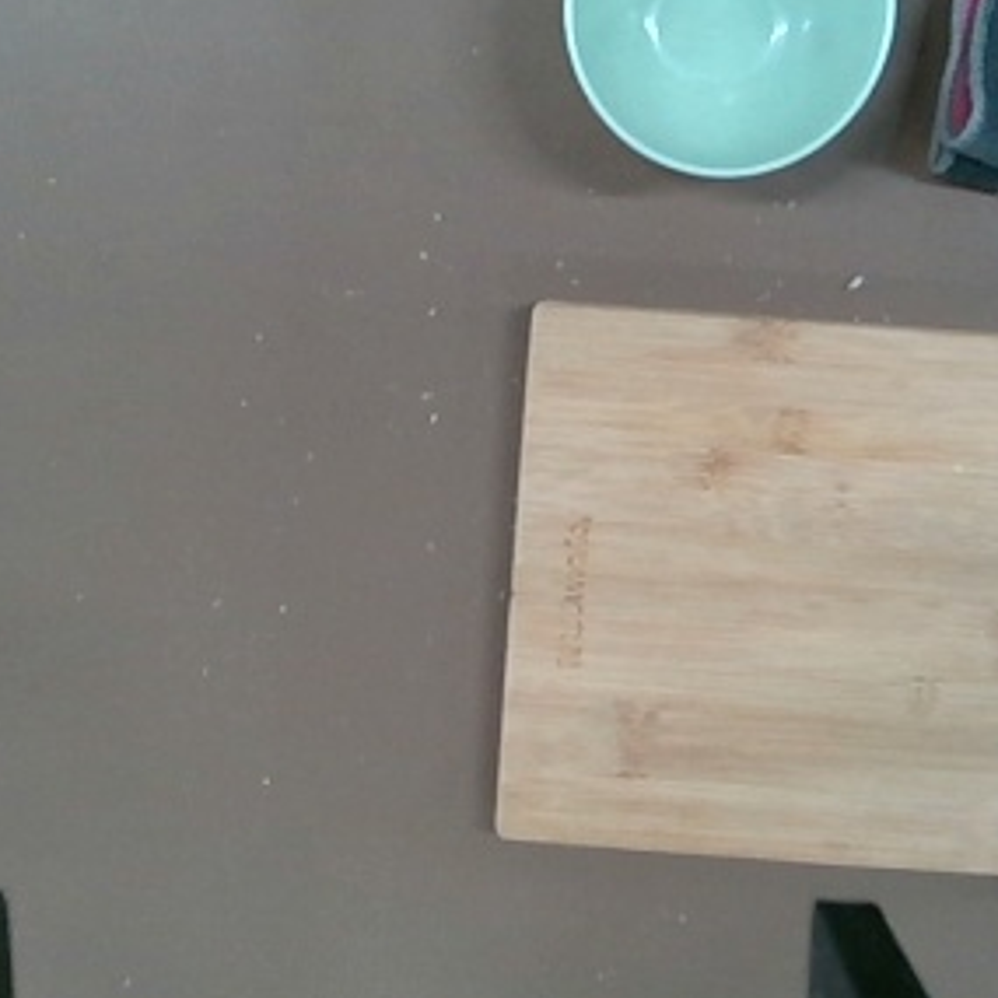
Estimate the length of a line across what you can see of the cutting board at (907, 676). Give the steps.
Physical size ~ 23.8 cm
Edges: (894, 865), (932, 331)
Apparent size = sqrt((932 - 894)**2 + (865 - 331)**2) = 535 px
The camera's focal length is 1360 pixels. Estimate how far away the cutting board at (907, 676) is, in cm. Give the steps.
Depth = focal length * physical size / apparent size = 1360 * 23.8 / 535 = 60.5 cm
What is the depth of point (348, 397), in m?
0.579
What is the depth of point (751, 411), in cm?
56.0
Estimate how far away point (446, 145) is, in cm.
55.7
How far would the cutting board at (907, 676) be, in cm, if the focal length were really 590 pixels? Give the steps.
Depth = focal length * physical size / apparent size = 590 * 23.8 / 535 = 26.2 cm
